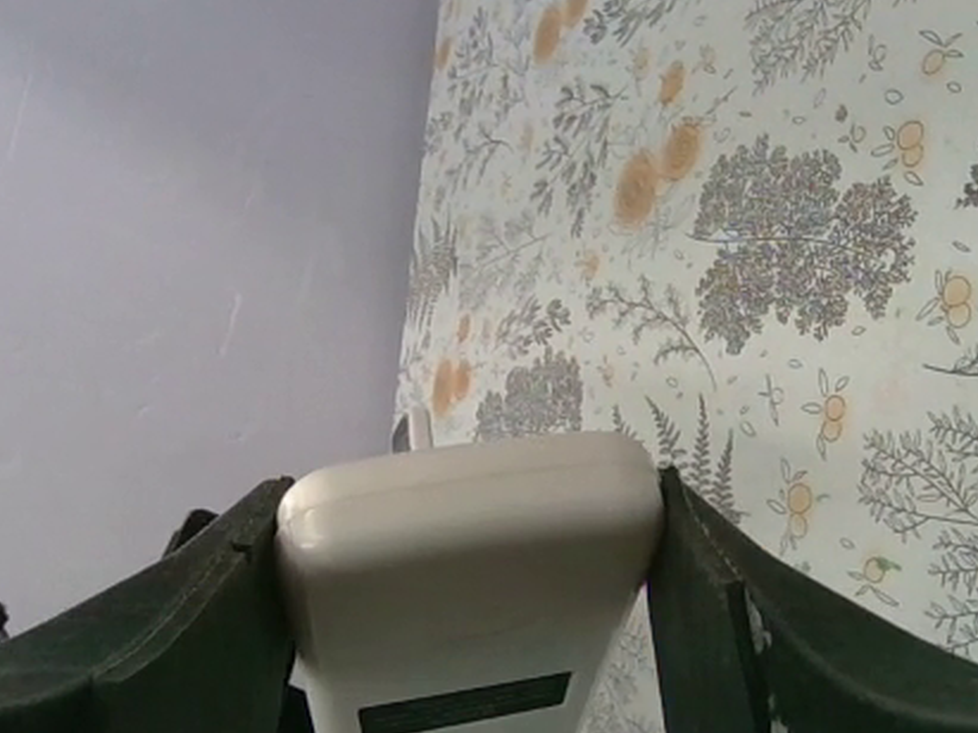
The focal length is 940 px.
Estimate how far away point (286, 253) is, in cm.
81.8
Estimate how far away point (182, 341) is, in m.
0.79
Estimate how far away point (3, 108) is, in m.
0.73
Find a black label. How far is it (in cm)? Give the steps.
Location: (455, 708)
Edge pixels: (363, 726), (567, 690)
Span in pixels = √((567 - 363)² + (726 - 690)²) = 207 px
Actual span ≈ 3.7 cm
Distance from the camera = focal length × actual span / span in pixels = 940 × 3.7 / 207 = 16.8 cm
